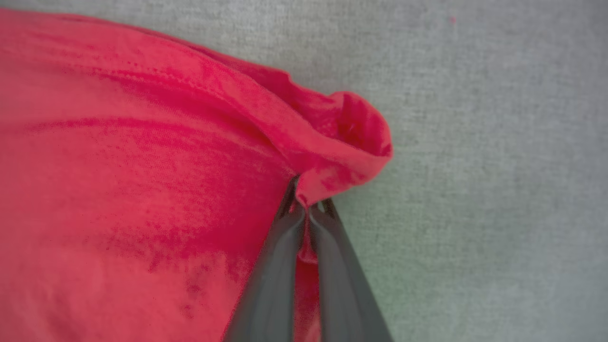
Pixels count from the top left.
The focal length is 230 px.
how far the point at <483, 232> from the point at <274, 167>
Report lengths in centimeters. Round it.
11cm
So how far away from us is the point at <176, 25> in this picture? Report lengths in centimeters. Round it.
9cm
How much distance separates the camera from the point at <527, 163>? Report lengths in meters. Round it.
0.11m
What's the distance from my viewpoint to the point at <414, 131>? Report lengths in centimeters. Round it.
10cm
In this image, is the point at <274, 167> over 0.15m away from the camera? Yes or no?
no
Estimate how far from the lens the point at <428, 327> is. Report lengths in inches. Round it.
5in
